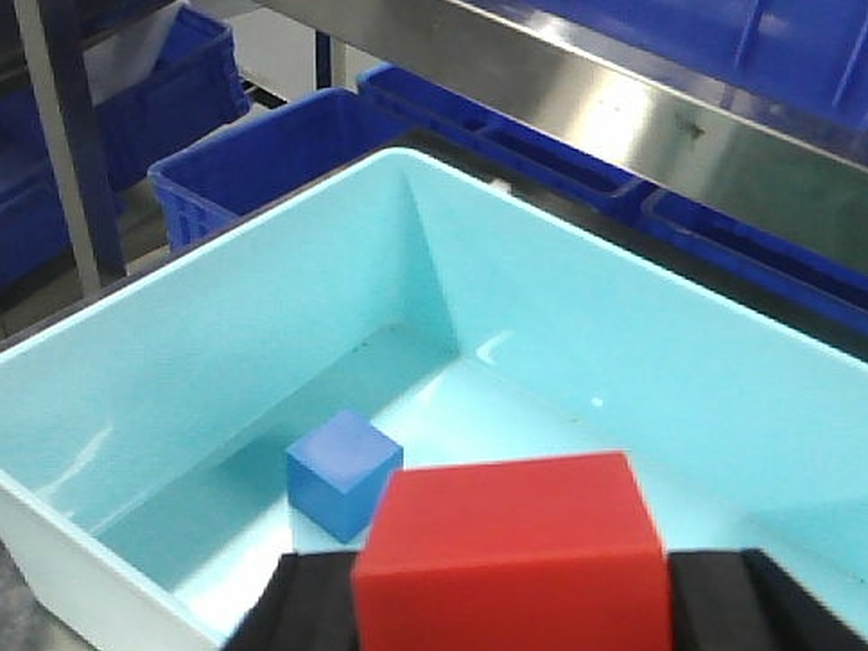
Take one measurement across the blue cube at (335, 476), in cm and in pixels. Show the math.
Physical span ~ 4.7 cm
Opposite edges: (306, 516), (374, 425)
Apparent span = sqrt((374 - 306)**2 + (516 - 425)**2) = 114 px
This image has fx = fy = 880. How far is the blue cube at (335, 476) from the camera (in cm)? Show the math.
Distance = focal length * physical span / apparent span = 880 * 4.7 / 114 = 36.3 cm
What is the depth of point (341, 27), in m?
0.61
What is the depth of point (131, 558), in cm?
35.2
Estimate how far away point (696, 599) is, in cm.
9.8
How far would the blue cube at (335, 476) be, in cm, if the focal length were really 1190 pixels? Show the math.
Distance = focal length * physical span / apparent span = 1190 * 4.7 / 114 = 49.1 cm
